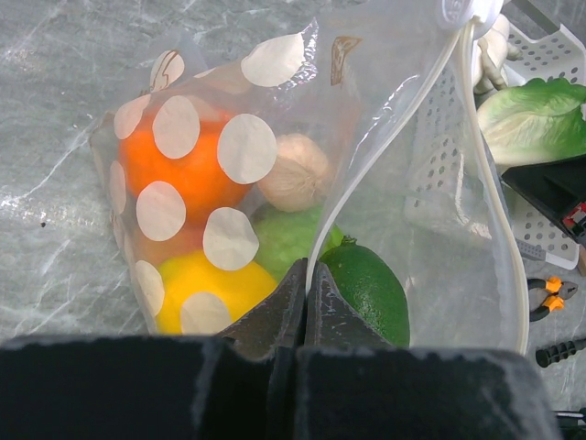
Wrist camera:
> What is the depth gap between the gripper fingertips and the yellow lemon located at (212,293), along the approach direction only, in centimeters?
The axial distance from the jaws to the yellow lemon located at (212,293) is 1.8 cm.
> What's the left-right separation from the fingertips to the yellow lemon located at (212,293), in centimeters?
The lateral move that lines the hand up with the yellow lemon located at (212,293) is 5.4 cm left.
